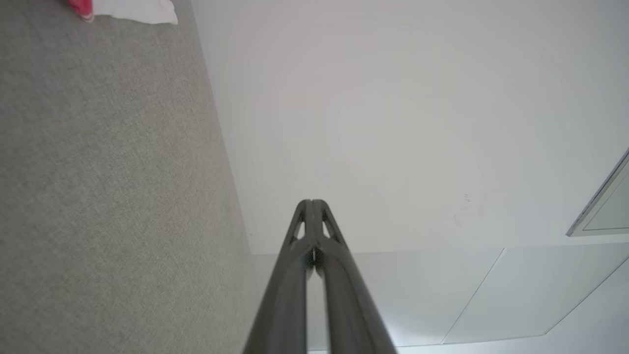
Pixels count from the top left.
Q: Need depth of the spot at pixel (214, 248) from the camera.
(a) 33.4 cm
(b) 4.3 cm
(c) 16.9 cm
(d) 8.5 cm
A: (a)
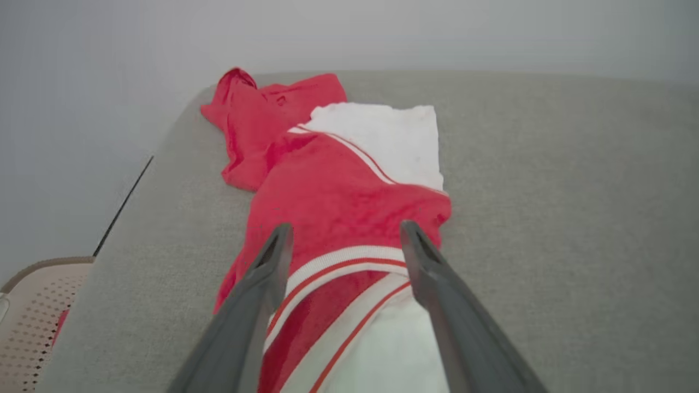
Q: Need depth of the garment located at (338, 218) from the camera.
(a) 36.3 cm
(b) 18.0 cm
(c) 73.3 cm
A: (b)
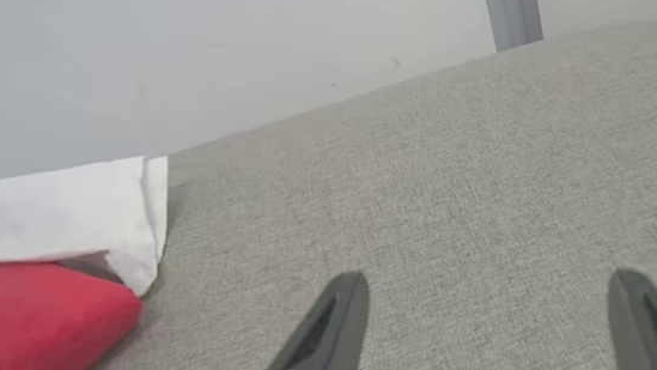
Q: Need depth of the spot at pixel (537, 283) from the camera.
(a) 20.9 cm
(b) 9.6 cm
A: (a)
